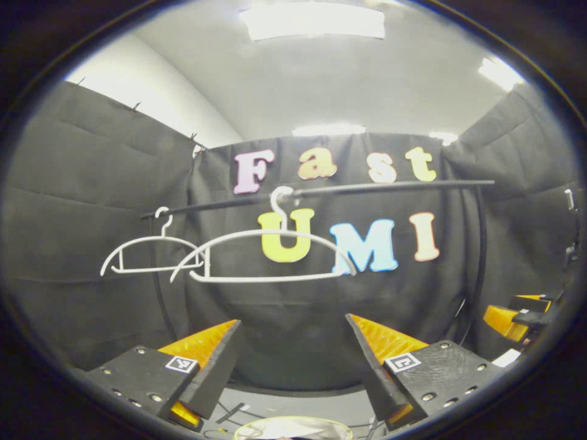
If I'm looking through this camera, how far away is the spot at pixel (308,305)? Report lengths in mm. roughly 949 mm
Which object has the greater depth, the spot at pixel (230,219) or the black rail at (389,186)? the spot at pixel (230,219)
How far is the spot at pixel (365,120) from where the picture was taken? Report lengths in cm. roughly 282.2 cm
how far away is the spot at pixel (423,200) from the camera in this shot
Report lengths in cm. roughly 99.3 cm
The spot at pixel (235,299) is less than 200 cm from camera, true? yes
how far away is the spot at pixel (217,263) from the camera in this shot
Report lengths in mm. roughly 1105 mm
